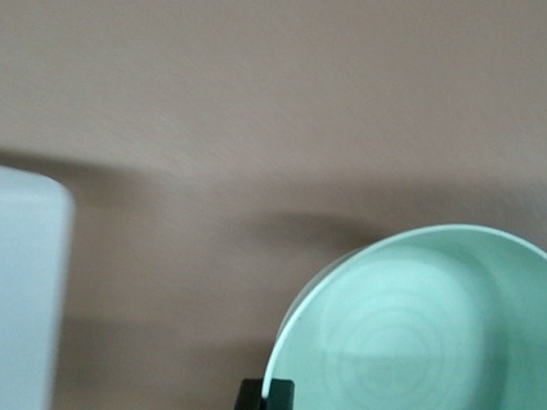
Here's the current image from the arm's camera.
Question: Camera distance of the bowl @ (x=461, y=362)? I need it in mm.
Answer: Looks like 193 millimetres.

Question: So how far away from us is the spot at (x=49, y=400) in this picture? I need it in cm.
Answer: Its depth is about 21.7 centimetres.

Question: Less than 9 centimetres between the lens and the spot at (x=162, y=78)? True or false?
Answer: False.

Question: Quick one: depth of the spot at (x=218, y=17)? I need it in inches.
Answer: The depth is 8.3 inches.

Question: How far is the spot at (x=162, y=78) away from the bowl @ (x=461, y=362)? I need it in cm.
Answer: About 16.9 centimetres.

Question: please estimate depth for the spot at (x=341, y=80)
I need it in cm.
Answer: 20.8 centimetres from the camera.

